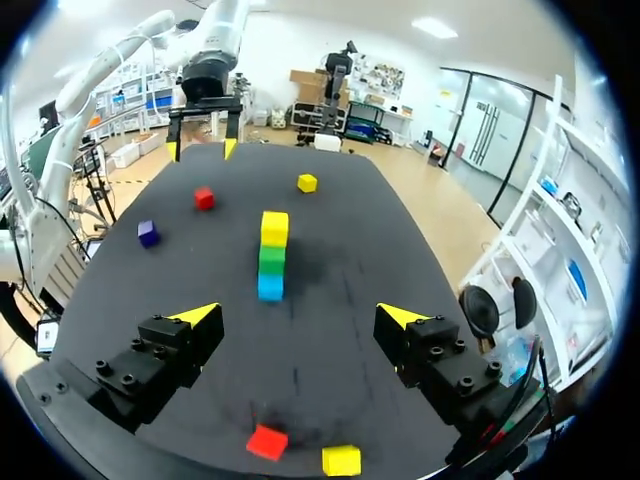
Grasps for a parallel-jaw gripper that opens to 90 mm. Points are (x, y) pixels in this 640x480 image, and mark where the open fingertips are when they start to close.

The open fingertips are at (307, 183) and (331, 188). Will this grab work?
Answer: No

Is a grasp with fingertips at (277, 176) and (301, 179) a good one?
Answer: No

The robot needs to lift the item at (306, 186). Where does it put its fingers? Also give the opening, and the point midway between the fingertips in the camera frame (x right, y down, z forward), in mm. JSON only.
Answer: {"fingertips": [[293, 184], [319, 188]], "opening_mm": 61, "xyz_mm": [-1, -111, 490]}

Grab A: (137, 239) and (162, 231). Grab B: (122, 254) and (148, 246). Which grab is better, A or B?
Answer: A

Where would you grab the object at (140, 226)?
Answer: [[137, 241], [163, 233]]

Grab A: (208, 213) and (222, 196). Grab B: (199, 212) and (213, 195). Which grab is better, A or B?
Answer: B

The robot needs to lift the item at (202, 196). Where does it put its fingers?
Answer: [[198, 211], [214, 195]]

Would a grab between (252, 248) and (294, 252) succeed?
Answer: Yes

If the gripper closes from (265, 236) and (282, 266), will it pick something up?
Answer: No

